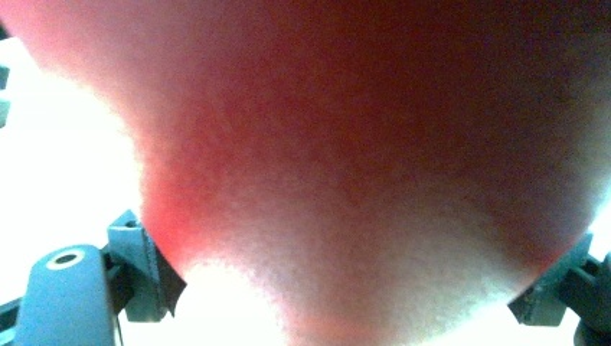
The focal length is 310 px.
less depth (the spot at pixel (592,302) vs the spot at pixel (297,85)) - the spot at pixel (297,85)
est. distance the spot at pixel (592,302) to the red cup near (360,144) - 6.8 centimeters
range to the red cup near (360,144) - 4.2 centimeters
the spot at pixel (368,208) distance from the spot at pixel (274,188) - 1.5 centimeters
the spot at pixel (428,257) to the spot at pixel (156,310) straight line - 6.6 centimeters
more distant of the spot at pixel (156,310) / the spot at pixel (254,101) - the spot at pixel (156,310)
